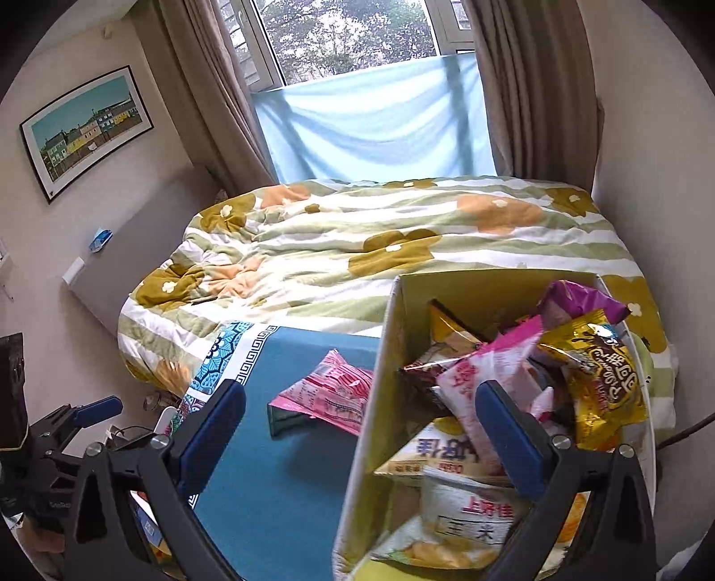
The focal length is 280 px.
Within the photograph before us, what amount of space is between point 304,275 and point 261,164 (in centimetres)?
86.2

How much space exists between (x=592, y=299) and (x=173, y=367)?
1052 mm

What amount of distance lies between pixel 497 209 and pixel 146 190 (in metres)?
1.610

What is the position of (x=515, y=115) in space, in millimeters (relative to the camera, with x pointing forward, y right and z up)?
(796, 652, 790)

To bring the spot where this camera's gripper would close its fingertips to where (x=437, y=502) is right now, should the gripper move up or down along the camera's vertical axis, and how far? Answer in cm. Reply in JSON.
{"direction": "down", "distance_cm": 9.8}

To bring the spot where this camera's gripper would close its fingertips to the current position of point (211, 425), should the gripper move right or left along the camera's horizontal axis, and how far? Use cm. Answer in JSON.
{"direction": "left", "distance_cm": 5.1}

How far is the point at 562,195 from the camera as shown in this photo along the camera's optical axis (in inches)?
31.39

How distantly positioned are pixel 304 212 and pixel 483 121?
973 millimetres

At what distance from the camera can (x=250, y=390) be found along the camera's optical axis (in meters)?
0.392

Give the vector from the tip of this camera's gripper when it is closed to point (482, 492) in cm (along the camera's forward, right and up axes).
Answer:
(1.4, 8.4, -9.3)

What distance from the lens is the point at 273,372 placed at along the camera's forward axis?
40.7cm

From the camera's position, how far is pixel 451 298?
0.293m

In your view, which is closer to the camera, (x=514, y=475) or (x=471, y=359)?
(x=514, y=475)

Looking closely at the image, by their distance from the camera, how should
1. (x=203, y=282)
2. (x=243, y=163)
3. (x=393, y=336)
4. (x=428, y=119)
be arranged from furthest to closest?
(x=243, y=163) > (x=428, y=119) > (x=203, y=282) > (x=393, y=336)

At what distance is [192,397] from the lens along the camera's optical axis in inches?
16.04

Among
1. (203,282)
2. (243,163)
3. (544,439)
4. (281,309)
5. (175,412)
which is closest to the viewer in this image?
(544,439)

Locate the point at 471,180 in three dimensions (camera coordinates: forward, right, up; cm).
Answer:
(101.3, 47.9, 53.3)

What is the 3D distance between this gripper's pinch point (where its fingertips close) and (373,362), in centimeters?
25.1

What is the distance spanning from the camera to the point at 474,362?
0.612 ft

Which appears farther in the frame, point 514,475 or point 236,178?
point 236,178

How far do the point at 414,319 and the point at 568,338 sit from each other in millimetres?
171

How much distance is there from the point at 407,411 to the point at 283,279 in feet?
2.263

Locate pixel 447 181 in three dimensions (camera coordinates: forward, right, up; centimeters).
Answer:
(103.4, 37.7, 52.3)

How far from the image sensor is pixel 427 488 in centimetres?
15.6

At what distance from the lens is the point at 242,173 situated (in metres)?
1.313

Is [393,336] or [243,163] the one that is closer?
[393,336]

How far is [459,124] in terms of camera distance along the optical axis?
1056 millimetres
